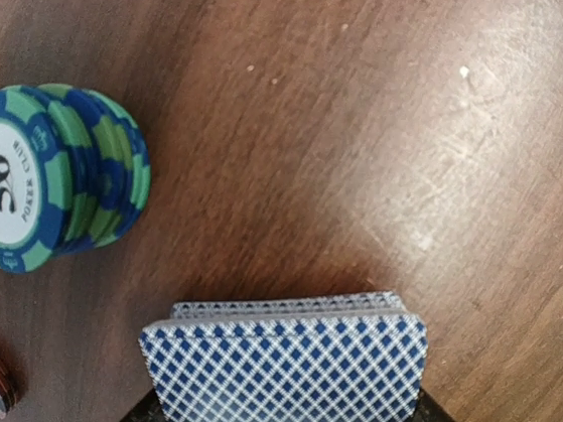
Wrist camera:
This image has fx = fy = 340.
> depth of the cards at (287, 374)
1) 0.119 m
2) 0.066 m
2)
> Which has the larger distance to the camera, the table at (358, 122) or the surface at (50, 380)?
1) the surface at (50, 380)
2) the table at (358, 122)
1)
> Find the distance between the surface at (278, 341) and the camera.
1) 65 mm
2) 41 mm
1)
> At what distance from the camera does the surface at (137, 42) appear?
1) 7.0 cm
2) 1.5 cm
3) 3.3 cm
1)
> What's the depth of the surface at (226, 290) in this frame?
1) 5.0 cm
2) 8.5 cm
2)
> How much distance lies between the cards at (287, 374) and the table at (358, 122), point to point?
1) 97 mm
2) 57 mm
2)
